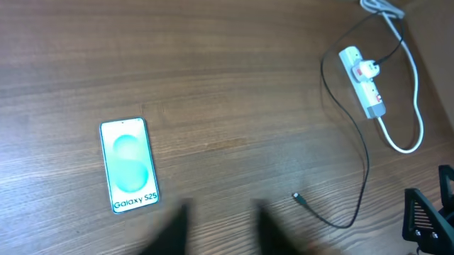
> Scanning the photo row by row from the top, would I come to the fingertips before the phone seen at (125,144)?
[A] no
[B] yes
A
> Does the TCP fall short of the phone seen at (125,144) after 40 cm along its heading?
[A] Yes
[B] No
B
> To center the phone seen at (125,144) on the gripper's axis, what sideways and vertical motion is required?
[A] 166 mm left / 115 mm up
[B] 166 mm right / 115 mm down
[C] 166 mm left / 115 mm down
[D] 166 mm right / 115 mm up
C
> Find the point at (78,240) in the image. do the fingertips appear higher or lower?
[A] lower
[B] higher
B
